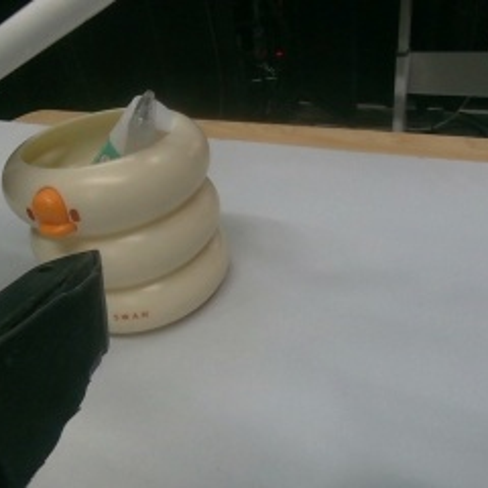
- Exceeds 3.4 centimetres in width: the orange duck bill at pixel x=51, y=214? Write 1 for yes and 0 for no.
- 0
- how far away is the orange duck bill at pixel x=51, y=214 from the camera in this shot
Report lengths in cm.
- It's 18.7 centimetres away.
